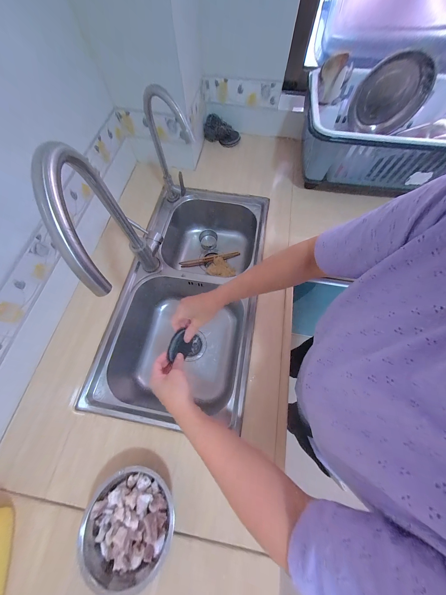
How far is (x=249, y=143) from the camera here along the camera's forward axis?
2.453 feet

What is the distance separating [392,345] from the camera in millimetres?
208

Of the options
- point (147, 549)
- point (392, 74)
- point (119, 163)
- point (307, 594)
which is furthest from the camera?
point (119, 163)

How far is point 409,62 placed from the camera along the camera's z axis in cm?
51.3

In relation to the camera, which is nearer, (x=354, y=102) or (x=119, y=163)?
(x=354, y=102)

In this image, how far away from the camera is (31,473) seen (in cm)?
38.3

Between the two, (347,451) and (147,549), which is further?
(147,549)

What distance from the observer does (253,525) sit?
23.1cm

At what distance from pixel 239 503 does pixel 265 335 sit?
0.299 metres

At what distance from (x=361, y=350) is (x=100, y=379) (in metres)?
0.551

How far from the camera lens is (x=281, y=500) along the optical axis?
0.797ft

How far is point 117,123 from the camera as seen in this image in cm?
61.5

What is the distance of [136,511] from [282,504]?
263 mm

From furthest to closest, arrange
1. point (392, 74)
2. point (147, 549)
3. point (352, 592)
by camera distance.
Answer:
point (392, 74)
point (147, 549)
point (352, 592)

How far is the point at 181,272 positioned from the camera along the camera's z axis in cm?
57.6

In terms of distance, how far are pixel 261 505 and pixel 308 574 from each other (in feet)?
0.216

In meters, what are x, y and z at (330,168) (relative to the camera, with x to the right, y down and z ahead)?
(0.308, -0.370, 0.560)

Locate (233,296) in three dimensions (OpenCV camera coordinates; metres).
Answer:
(0.021, -0.002, 0.408)

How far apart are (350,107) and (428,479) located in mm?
873

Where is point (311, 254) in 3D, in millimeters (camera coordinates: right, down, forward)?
(168, -80, 368)

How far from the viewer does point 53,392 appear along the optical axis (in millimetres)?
455

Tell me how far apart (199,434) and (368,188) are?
79.1 centimetres

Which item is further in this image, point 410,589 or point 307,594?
point 307,594
